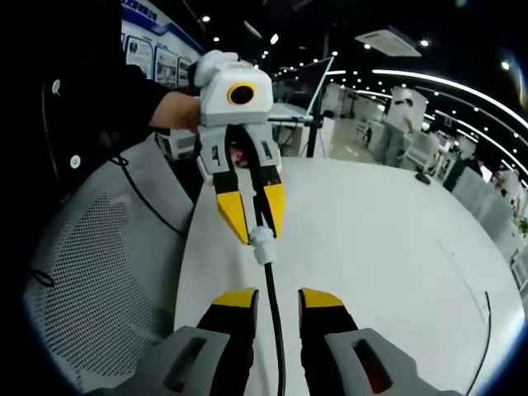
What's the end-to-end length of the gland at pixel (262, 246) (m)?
0.032
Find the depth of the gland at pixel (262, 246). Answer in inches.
5.6
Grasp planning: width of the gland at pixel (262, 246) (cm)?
2.0
